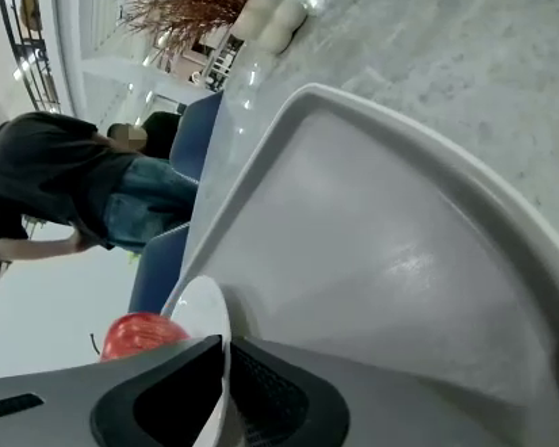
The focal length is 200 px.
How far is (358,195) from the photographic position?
0.320ft

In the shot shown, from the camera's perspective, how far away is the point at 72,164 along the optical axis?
428mm

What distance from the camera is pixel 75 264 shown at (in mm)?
1737

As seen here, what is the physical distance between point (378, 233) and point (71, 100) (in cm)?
394.7

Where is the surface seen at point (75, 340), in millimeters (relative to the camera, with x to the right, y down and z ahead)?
(-2316, 1389, 1390)

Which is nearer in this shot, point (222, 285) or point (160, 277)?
point (222, 285)

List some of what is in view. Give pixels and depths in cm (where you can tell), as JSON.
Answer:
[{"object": "apple", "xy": [141, 335]}, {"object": "tray", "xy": [401, 240], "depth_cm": 7.6}]

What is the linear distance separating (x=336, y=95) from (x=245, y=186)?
0.102 meters

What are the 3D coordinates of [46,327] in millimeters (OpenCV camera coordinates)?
(-2606, 1199, 1197)

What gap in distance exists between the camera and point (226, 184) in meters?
0.291

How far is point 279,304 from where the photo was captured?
11.8cm

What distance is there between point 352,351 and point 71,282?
10.067ft

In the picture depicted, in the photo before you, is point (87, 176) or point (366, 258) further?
point (87, 176)

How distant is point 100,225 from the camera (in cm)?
48.6

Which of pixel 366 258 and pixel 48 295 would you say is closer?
pixel 366 258

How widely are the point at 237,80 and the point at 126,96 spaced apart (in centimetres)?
510.9

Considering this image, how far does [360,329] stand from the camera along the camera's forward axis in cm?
7.7

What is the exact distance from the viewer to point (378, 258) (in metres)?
0.082
